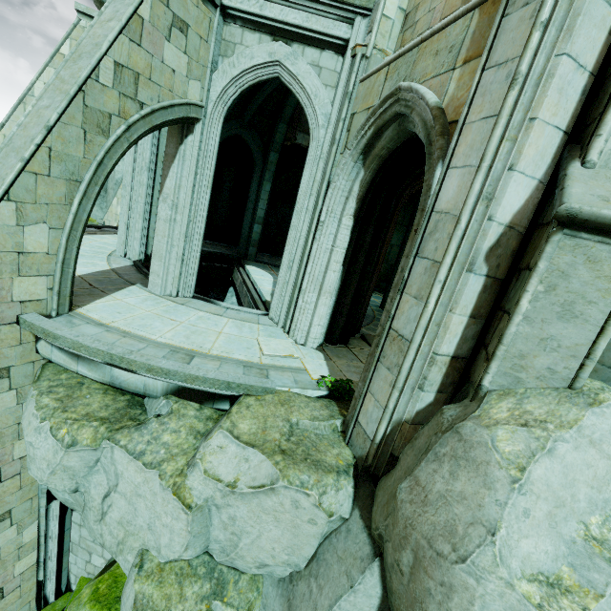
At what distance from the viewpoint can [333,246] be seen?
259 inches

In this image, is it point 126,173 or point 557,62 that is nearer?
point 557,62

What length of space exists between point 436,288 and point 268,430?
2941 millimetres

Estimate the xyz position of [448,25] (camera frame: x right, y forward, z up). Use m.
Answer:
(1.84, 3.95, 3.62)

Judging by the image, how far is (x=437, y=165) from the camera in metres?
3.59

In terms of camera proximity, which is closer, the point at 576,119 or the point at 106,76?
the point at 576,119

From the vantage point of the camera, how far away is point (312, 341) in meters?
7.17

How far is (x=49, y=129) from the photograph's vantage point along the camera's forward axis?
4625 mm

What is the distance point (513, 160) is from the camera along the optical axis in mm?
2910

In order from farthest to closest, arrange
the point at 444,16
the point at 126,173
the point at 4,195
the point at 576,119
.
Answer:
the point at 126,173, the point at 444,16, the point at 4,195, the point at 576,119

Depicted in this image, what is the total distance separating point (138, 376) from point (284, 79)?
6905 mm

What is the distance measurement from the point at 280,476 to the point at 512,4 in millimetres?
5498

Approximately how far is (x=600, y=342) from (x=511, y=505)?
59.8 inches

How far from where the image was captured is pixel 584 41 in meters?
2.65

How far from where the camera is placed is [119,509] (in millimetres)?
4352

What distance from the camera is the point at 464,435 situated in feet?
8.59

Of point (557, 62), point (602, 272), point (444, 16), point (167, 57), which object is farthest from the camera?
point (167, 57)

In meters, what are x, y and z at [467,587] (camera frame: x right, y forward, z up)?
(1.10, 2.08, -1.92)

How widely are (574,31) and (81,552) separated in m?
12.4

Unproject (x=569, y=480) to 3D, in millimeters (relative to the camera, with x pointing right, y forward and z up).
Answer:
(1936, 2240, -1285)

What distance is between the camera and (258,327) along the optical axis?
756 cm

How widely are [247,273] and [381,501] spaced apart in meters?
11.8

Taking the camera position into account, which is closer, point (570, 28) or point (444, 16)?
point (570, 28)
